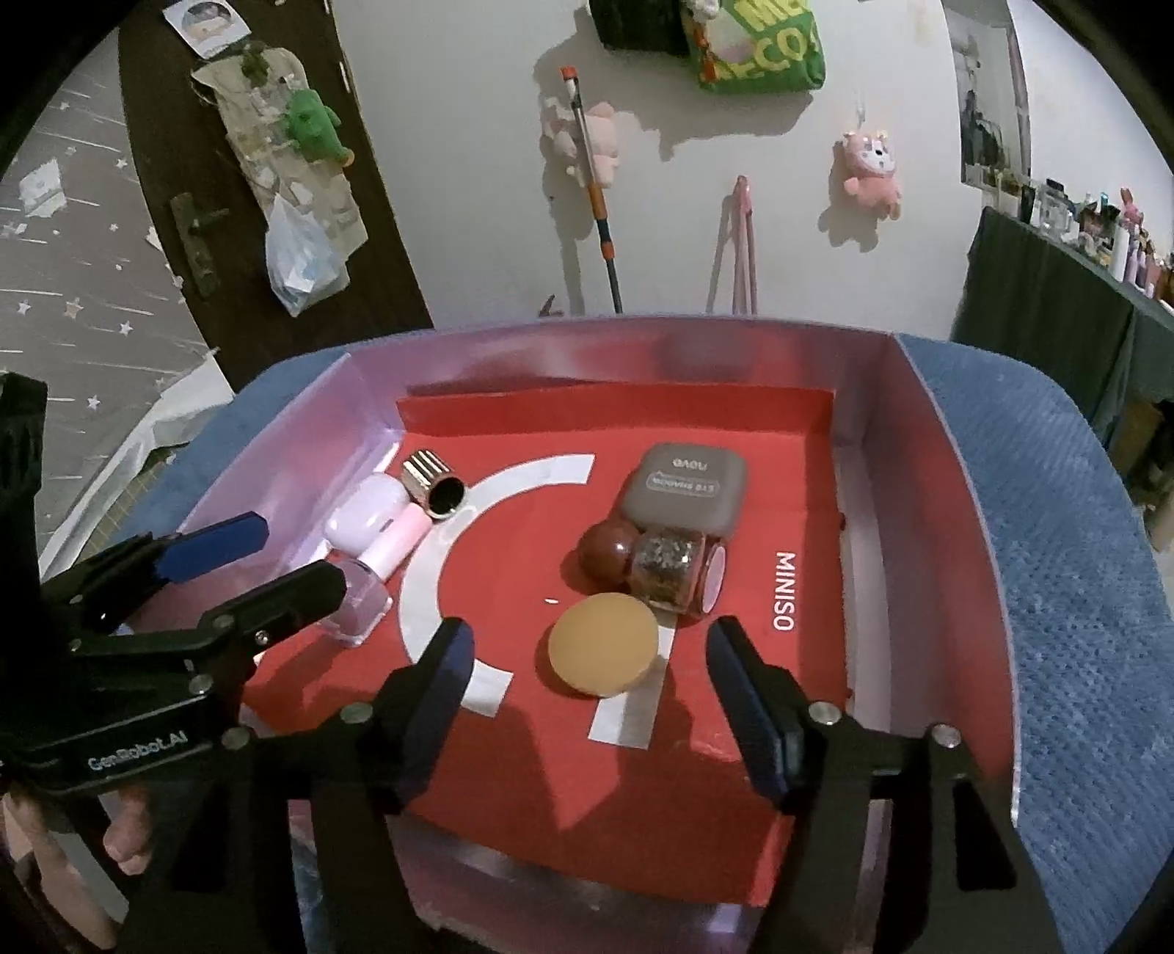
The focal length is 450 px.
Query: the brown bottle at (670, 568) how wide
Answer in meters.
Result: Somewhere near 0.027 meters.
Query: What's your best estimate of how long the brown bottle at (670, 568) is? Answer in meters.
Result: Around 0.056 meters long.
Query: distance from the bear toy at (870, 180) to the brown bottle at (670, 568)? Answer in meters.
Result: 1.236 meters
Query: Hey, which is nearer the camera, the brown bottle at (670, 568) or the bear toy at (870, 180)?
Result: The brown bottle is nearer.
